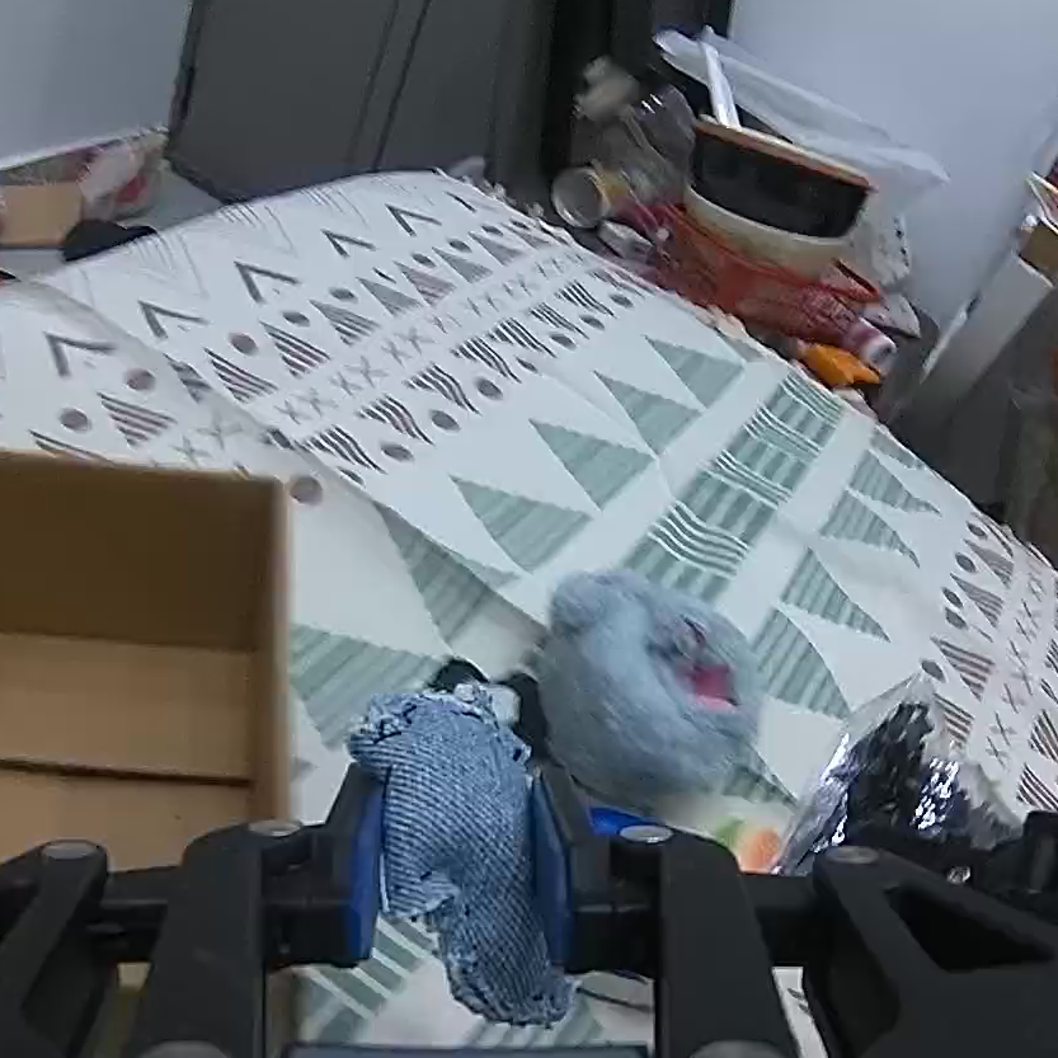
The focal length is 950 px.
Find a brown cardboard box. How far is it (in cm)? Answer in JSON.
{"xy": [45, 649], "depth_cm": 35.9}
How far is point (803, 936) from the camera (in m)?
0.09
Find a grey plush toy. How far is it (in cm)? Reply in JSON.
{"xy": [645, 678], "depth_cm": 34.6}
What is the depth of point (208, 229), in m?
0.62
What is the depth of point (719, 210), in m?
0.70
